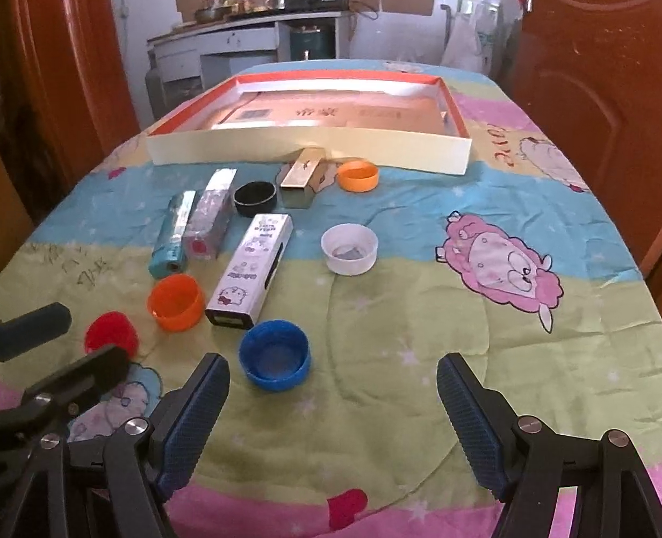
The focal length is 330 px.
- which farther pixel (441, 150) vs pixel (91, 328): Pixel (441, 150).
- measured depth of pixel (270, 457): 11.2 cm.
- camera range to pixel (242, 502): 9.8 cm.
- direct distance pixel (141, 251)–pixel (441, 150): 23.3 cm.
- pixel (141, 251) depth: 20.2 cm.
